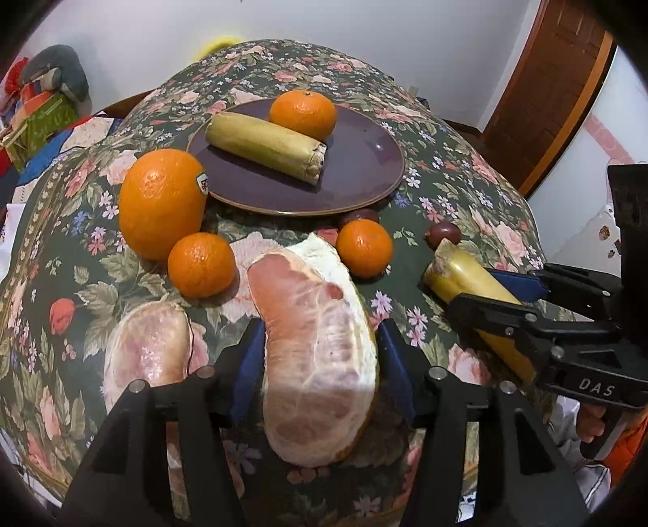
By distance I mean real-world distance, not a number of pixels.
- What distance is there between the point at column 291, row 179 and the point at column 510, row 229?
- 25.0 cm
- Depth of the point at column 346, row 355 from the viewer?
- 9.7 cm
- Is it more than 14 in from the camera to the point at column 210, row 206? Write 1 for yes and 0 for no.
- 0
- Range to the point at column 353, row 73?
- 42.2 cm
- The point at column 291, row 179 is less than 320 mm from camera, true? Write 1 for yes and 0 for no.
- 1
